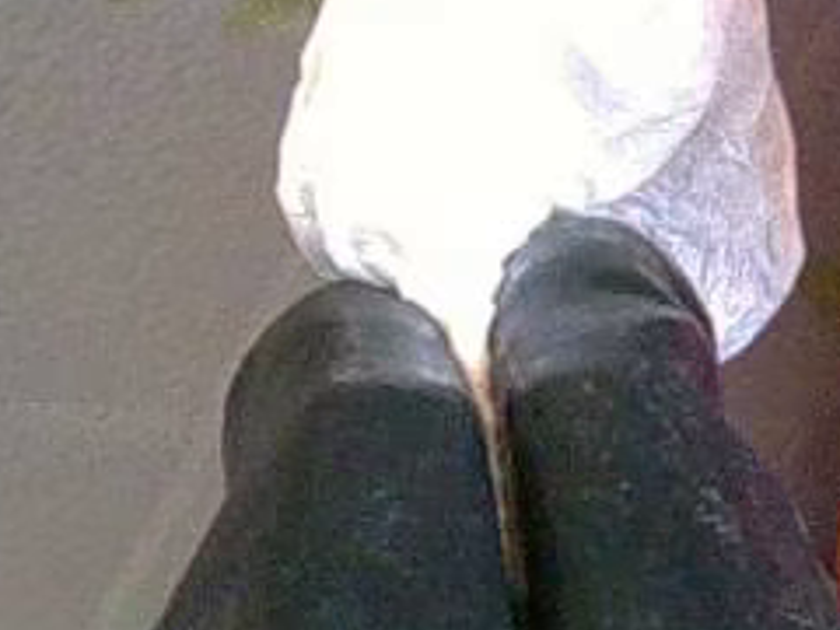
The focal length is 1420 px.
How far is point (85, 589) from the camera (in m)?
0.341
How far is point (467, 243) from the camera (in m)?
0.093
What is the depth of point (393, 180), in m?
0.096
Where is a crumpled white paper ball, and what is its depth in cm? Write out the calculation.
Location: (544, 96)
Edge pixels: (282, 135), (780, 85)
Apparent size = √((780 - 282)² + (135 - 85)²) = 501 px
Physical size ≈ 3.8 cm
Distance from the camera = focal length · physical size / apparent size = 1420 · 3.8 / 501 = 10.8 cm
